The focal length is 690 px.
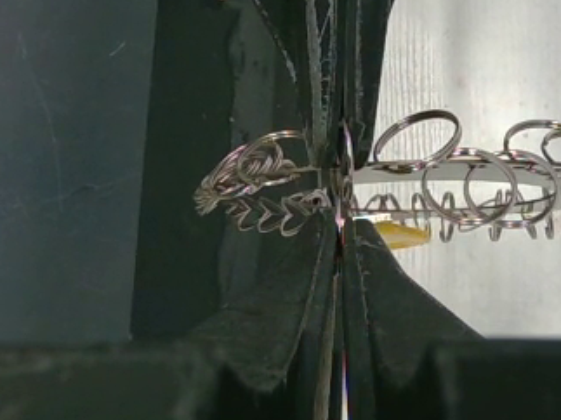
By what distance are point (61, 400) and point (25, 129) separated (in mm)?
557

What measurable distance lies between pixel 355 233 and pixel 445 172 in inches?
1.86

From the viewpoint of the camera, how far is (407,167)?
6.37 inches

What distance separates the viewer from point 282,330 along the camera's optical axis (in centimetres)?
8.6

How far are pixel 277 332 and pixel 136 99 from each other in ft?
1.47

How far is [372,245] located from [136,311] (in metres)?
0.39

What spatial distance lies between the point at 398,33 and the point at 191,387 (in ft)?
1.36

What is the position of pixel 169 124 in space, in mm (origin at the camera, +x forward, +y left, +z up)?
(495, 78, 62)

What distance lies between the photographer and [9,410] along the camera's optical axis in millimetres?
34

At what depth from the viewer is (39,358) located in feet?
0.12

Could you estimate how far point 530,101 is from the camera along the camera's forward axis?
38.7cm

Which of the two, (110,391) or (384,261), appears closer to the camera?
(110,391)

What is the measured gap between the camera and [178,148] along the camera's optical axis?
49.1 centimetres

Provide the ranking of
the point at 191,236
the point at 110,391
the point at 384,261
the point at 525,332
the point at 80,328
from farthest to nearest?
the point at 80,328, the point at 191,236, the point at 525,332, the point at 384,261, the point at 110,391

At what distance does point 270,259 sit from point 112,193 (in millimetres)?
137

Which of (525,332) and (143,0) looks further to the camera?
(143,0)

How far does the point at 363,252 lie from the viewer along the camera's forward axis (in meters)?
0.12

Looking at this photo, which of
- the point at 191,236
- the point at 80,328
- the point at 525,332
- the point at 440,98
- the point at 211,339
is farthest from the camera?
the point at 80,328

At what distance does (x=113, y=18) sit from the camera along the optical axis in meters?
0.53

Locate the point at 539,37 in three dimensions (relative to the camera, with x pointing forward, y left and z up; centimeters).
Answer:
(38.8, -15.4, 10.3)

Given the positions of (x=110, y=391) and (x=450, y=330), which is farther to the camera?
(x=450, y=330)

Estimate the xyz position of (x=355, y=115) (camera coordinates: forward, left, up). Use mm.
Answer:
(147, -16, 21)

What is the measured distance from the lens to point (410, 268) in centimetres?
41.3
